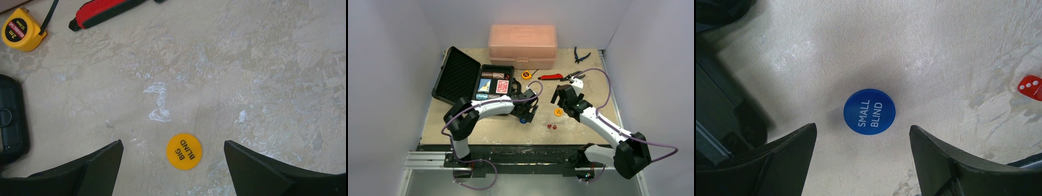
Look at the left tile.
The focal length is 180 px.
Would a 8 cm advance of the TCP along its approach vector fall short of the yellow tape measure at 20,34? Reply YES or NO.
YES.
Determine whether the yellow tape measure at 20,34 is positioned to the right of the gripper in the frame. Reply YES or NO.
NO.
